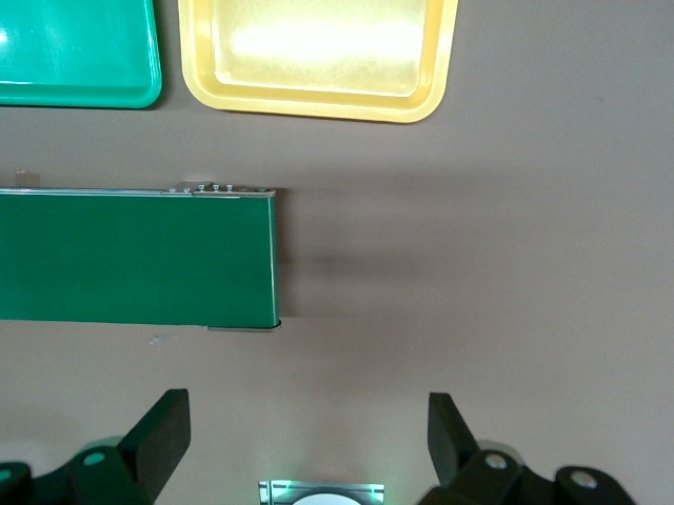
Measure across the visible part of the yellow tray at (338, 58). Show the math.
Physical span ≈ 26.5 cm
Opposite edges: (182, 61), (448, 61)
Span in pixels = 448 - 182 = 266 px
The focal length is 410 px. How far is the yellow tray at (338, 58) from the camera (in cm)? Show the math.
Depth = focal length · physical span / span in pixels = 410 · 26.5 / 266 = 40.8 cm
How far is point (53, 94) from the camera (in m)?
0.431
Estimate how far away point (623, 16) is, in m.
0.400
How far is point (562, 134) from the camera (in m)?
0.441
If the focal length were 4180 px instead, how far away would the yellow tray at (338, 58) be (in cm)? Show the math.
Depth = focal length · physical span / span in pixels = 4180 · 26.5 / 266 = 416.4 cm
